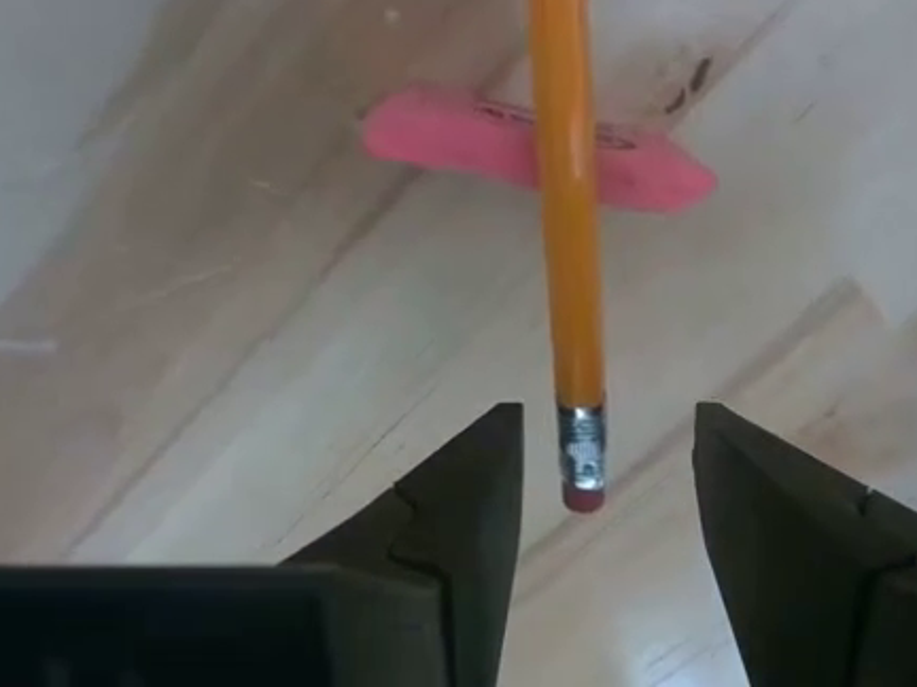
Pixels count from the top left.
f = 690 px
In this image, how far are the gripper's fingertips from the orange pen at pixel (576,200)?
approx. 3.9 cm
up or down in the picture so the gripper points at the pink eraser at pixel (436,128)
up
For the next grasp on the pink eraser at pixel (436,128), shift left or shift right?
left
